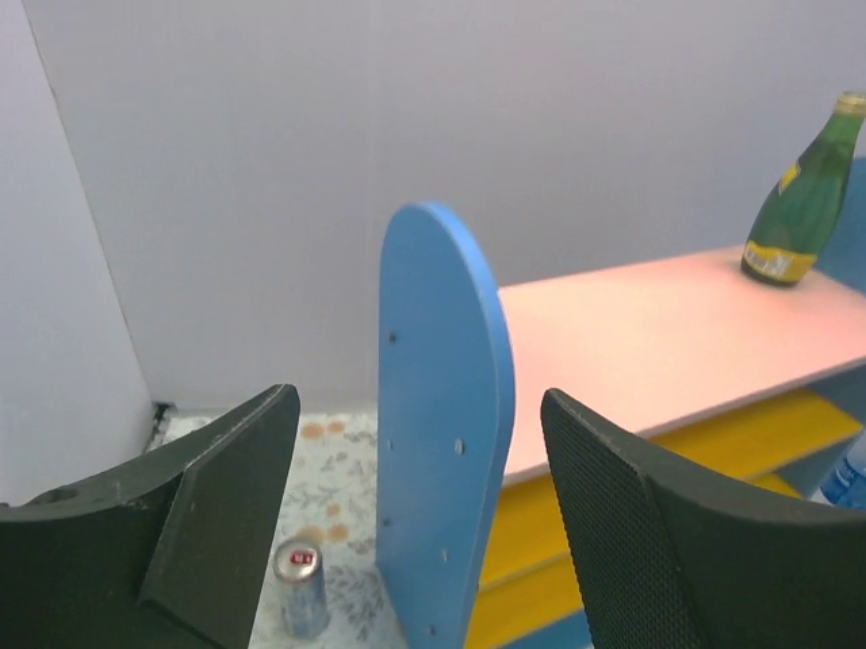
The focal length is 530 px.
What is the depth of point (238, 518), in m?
0.101
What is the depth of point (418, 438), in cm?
43.7
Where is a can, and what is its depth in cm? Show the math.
Location: (302, 584)
Opposite edges: (277, 592), (324, 585)
Size in pixels = sqrt((324 - 277)^2 + (592 - 585)^2) = 48 px
True size: about 5.1 cm
Distance = focal length * true size / size in pixels = 530 * 5.1 / 48 = 56.3 cm
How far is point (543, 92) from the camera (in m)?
0.700
